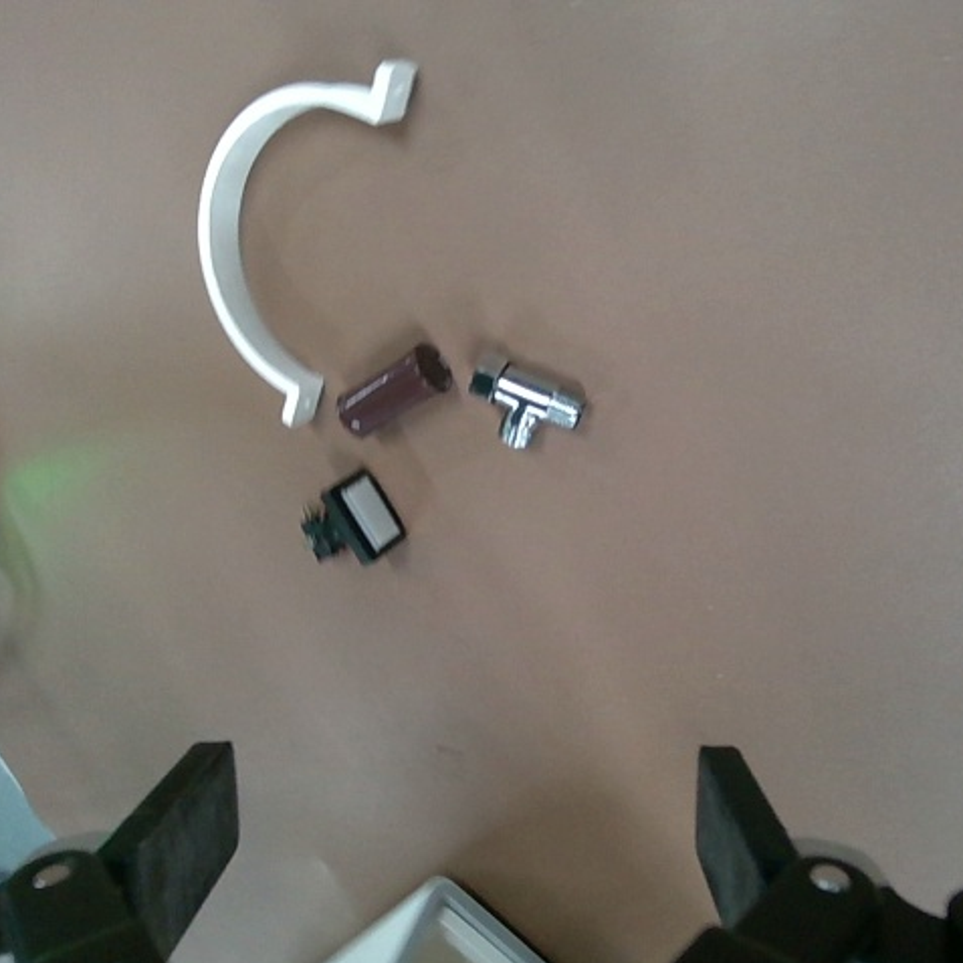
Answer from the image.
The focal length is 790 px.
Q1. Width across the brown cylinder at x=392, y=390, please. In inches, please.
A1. approx. 1 inch

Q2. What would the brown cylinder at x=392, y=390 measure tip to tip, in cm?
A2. approx. 7 centimetres

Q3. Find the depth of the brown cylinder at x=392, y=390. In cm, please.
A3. approx. 42 centimetres

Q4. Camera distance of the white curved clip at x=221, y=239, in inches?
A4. approx. 17 inches

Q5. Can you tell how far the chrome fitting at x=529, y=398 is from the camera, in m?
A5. approx. 0.40 metres

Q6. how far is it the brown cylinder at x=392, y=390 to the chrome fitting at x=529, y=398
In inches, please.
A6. approx. 3 inches

